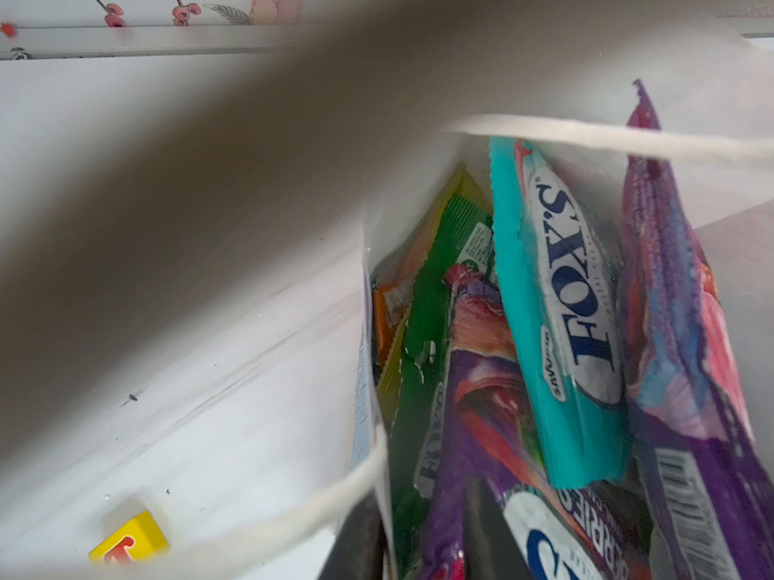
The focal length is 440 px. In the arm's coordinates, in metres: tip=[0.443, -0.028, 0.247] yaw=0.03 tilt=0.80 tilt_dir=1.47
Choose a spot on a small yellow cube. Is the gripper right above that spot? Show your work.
Small yellow cube: at (136, 544)
Going straight down, the gripper lands at: (408, 488)
Offset right in the image ≈ -0.142 m
Offset up in the image ≈ -0.051 m
Image right, in the arm's axes = (cos(yaw), sin(yaw)) = (cos(0.03), sin(0.03)) = (1.000, 0.030)
Image up, in the arm's axes = (-sin(yaw), cos(yaw)) = (-0.030, 1.000)
Move = offset right × image right + offset up × image up = -0.142 × (1.000, 0.030) + (-0.051) × (-0.030, 1.000) = (-0.140, -0.055) m
Goal = tip + move = (0.443, -0.028) + (-0.140, -0.055) = (0.303, -0.083) m
Distance to move = √((-0.140)² + (-0.055)²) = 0.150 m
Lined up (within 0.02 m)? 0.150 ≥ 0.02, so no
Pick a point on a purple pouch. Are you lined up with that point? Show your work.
Purple pouch: at (715, 500)
Going straight down, the gripper lands at: (408, 488)
Offset right in the image ≈ 0.061 m
Offset up in the image ≈ 0.001 m
Image right, in the arm's axes = (cos(yaw), sin(yaw)) = (cos(0.03), sin(0.03)) = (1.000, 0.030)
Image up, in the arm's axes = (-sin(yaw), cos(yaw)) = (-0.030, 1.000)
Move = offset right × image right + offset up × image up = 0.061 × (1.000, 0.030) + 0.001 × (-0.030, 1.000) = (0.061, 0.003) m
Goal = tip + move = (0.443, -0.028) + (0.061, 0.003) = (0.504, -0.025) m
Distance to move = √(0.061² + 0.003²) = 0.061 m
Lined up (within 0.02 m)? 0.061 ≥ 0.02, so no
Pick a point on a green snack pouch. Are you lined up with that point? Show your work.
Green snack pouch: at (464, 236)
Going straight down, the gripper lands at: (408, 488)
Offset right in the image ≈ 0.032 m
Offset up in the image ≈ 0.090 m
Image right, in the arm's axes = (cos(yaw), sin(yaw)) = (cos(0.03), sin(0.03)) = (1.000, 0.030)
Image up, in the arm's axes = (-sin(yaw), cos(yaw)) = (-0.030, 1.000)
Move = offset right × image right + offset up × image up = 0.032 × (1.000, 0.030) + 0.090 × (-0.030, 1.000) = (0.029, 0.091) m
Goal = tip + move = (0.443, -0.028) + (0.029, 0.091) = (0.472, 0.063) m
Distance to move = √(0.029² + 0.091²) = 0.096 m
Lined up (within 0.02 m)? 0.096 ≥ 0.02, so no
